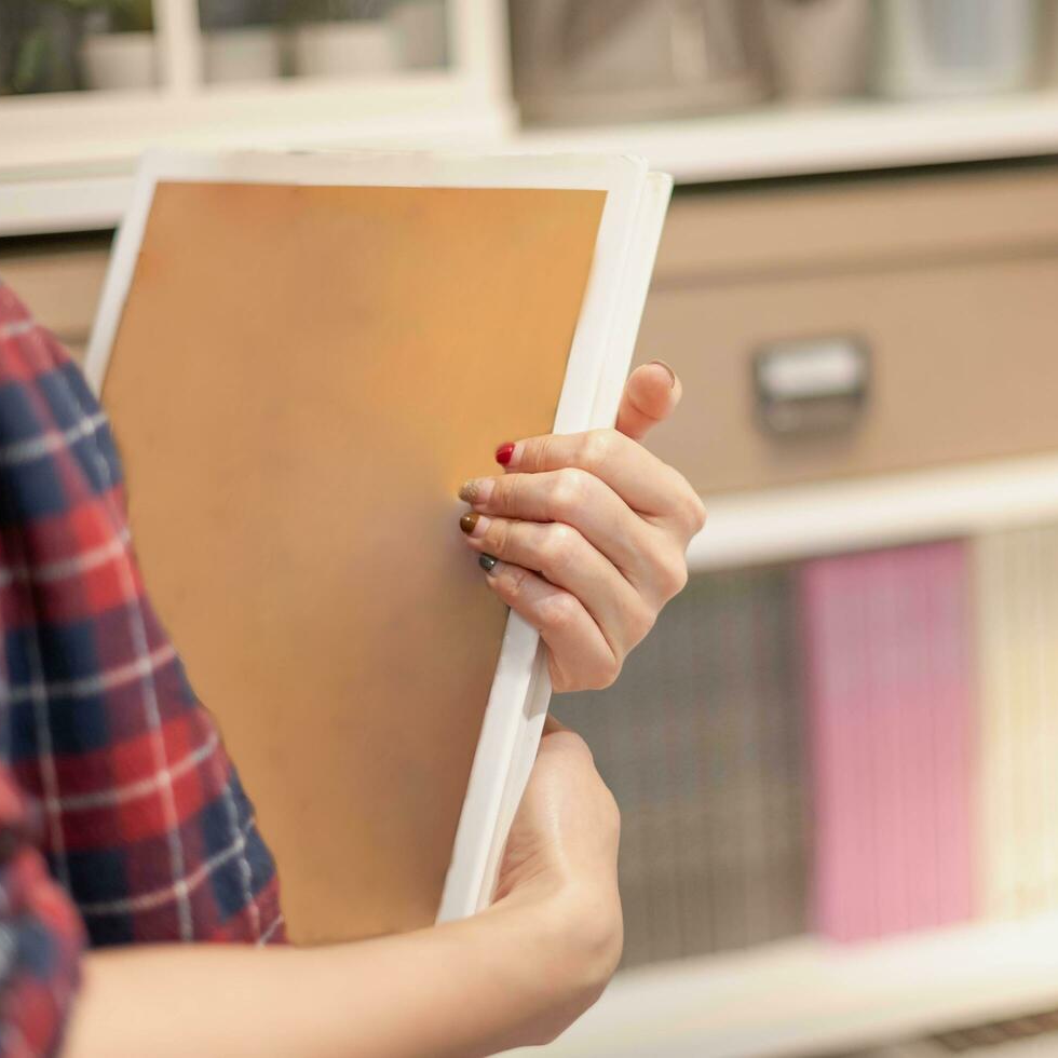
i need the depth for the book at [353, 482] approximately 897 millimeters
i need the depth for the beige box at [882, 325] approximately 1343 millimeters
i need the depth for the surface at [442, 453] approximately 893 millimeters
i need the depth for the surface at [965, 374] approximately 1357 millimeters
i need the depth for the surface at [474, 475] approximately 891 millimeters
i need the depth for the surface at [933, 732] approximately 1429 millimeters
